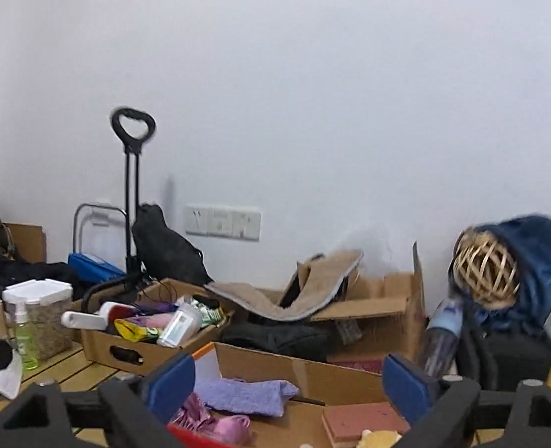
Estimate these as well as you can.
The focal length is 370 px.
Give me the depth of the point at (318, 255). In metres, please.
1.055
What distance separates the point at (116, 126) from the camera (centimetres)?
87.9
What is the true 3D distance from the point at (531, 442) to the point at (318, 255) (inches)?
39.8
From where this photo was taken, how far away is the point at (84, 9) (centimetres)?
125.1
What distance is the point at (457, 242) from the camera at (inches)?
35.8
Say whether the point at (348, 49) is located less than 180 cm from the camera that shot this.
Yes
